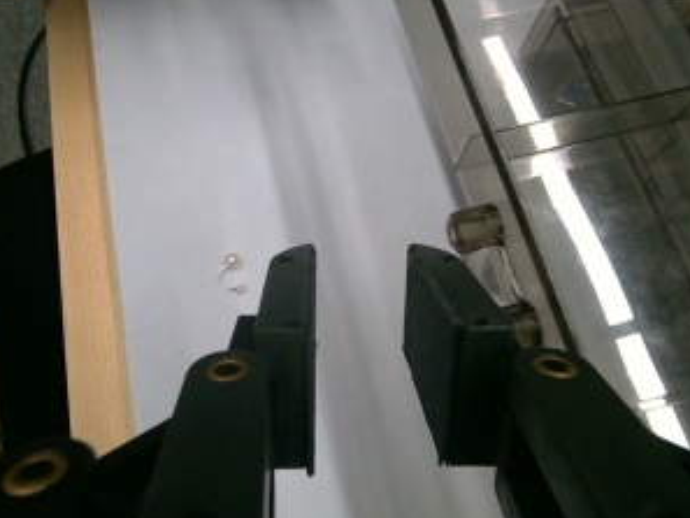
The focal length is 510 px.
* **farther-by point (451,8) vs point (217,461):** 19.6 centimeters.
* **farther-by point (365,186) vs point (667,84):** 5.2 centimeters.
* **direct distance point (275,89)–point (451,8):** 9.9 centimeters.
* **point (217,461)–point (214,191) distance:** 17.1 centimeters.
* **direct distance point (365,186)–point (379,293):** 4.7 centimeters.
